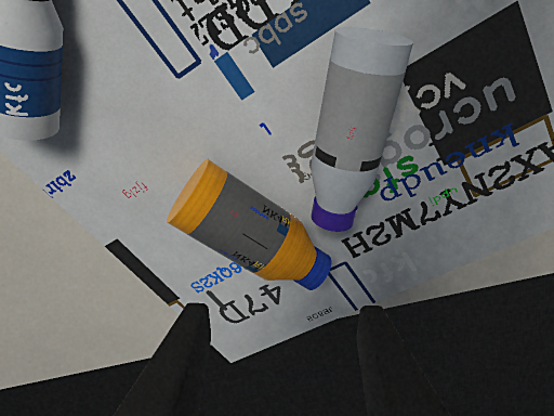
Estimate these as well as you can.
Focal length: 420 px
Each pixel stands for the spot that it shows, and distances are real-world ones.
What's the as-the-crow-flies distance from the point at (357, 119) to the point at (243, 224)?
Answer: 3.7 in
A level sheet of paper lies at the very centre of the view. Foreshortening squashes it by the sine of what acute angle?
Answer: 57°
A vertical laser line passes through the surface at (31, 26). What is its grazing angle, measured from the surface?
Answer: 41°
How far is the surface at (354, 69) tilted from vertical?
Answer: 61°
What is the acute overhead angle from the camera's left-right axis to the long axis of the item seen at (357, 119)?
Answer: 83°
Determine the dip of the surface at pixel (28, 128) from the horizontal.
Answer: 38°
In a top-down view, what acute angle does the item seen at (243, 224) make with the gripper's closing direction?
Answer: 38°
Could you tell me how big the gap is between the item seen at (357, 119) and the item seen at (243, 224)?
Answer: 0.3 in
